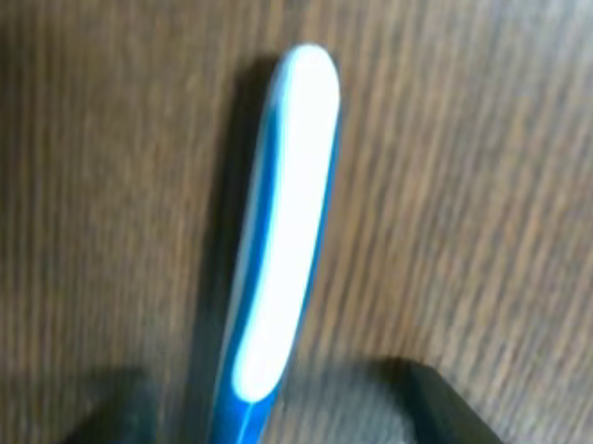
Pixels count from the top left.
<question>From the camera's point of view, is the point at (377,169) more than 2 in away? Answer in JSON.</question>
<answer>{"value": true}</answer>
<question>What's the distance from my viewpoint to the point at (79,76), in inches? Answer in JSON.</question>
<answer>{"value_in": 3.0}</answer>
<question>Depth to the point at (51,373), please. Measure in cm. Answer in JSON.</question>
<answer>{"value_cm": 9.4}</answer>
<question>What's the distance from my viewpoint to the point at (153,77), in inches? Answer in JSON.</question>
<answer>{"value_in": 3.0}</answer>
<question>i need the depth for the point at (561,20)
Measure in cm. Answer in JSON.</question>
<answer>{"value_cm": 7.6}</answer>
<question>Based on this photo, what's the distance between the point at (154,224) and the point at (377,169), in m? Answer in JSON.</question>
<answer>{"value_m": 0.033}</answer>
